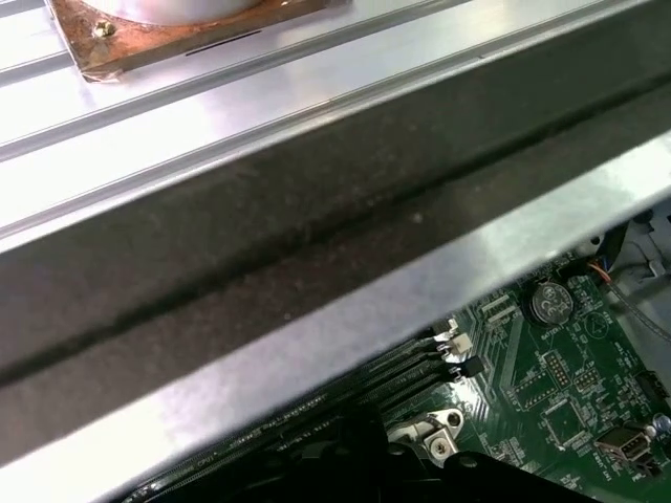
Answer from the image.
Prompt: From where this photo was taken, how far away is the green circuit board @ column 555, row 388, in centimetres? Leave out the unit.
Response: 18.6

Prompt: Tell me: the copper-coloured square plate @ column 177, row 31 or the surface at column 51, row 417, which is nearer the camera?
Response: surface at column 51, row 417

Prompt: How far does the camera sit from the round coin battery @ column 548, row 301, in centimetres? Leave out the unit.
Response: 18.8

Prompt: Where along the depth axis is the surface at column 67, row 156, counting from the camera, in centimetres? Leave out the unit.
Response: 20.4

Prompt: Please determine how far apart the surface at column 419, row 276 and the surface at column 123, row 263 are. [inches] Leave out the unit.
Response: 0.9

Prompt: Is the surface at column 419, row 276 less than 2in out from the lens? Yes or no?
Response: Yes

